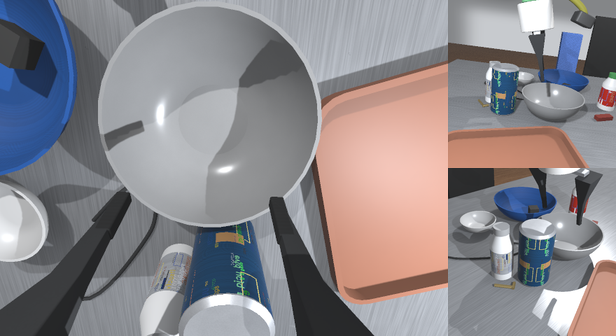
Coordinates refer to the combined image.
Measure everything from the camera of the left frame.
1. Ranking the bottle located at (166,292) and the surface at (152,257) by distance from the camera, which comes out farther?
surface at (152,257)
2. Is the can located at (226,285) less than 10 cm out from the lens? Write 1 for yes and 0 for no.
0
3. Measure the bottle located at (166,292) to the block located at (18,47), straight line. Report lengths in cm. Roughly is fine. Digits only.
23
